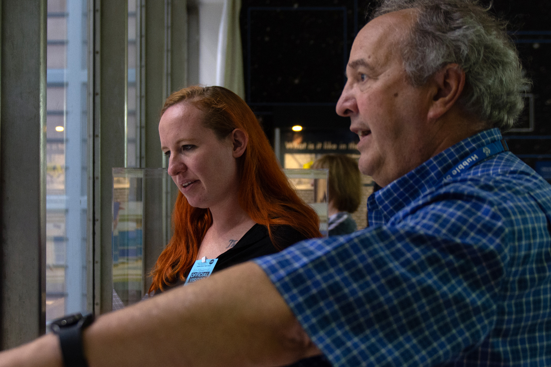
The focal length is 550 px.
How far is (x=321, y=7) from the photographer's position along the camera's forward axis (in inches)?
190

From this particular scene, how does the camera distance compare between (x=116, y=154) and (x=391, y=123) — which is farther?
(x=116, y=154)

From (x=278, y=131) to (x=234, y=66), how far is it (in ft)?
2.25

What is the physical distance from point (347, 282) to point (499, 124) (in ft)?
1.52

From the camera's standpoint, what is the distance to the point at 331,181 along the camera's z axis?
3.35 m

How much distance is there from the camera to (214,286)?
0.48 meters

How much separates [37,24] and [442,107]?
44.2 inches

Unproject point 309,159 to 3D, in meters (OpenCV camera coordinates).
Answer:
(0.26, -0.19, 4.43)

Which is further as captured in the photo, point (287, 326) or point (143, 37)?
point (143, 37)

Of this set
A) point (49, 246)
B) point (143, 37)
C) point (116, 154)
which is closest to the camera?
point (49, 246)

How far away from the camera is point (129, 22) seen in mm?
3166

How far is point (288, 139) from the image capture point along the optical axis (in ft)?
14.9

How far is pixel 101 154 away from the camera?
227 cm

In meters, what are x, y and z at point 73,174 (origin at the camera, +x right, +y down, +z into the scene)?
(-0.77, -0.04, 2.07)

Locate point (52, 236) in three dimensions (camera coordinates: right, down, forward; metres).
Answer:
(-0.73, 0.17, 1.74)

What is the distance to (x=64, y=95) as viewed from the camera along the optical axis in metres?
1.98

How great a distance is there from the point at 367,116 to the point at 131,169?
1324mm

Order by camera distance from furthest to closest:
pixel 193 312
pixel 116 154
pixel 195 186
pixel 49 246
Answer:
pixel 116 154
pixel 49 246
pixel 195 186
pixel 193 312

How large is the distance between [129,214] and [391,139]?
138 centimetres

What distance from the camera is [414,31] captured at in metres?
0.79

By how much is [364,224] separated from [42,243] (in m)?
3.13

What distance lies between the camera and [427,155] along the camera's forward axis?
2.55 feet

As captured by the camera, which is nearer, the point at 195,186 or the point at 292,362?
the point at 292,362
